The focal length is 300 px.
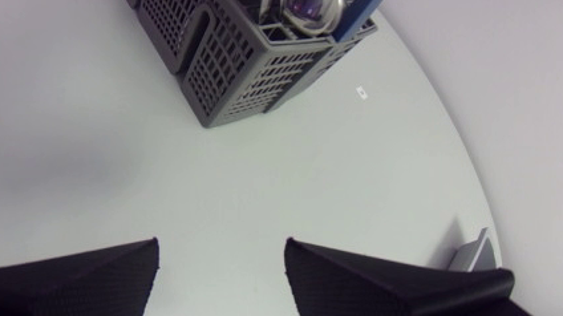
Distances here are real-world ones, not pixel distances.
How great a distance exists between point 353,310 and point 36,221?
212 mm

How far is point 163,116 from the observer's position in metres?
0.24

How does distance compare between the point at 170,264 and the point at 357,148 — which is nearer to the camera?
the point at 170,264

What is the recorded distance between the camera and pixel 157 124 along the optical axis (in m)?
0.24

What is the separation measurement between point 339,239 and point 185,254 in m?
0.15

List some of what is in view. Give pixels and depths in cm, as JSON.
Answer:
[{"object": "basket", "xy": [238, 36], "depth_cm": 18.1}]

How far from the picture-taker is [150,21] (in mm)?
251

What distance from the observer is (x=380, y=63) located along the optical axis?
470 mm

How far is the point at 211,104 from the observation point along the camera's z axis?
23.3cm

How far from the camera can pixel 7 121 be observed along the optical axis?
0.17m

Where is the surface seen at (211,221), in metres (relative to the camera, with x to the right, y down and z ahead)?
(-0.055, 0.051, 0.233)

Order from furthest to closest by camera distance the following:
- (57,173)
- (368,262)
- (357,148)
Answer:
(357,148) > (57,173) > (368,262)

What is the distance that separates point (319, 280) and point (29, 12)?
34.3cm

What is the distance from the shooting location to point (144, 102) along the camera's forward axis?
237 mm

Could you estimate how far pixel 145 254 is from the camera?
9.5cm

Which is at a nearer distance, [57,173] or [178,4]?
[57,173]

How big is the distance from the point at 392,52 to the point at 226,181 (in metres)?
0.43

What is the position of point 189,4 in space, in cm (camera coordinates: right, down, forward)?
(-6.6, -11.9, 20.3)
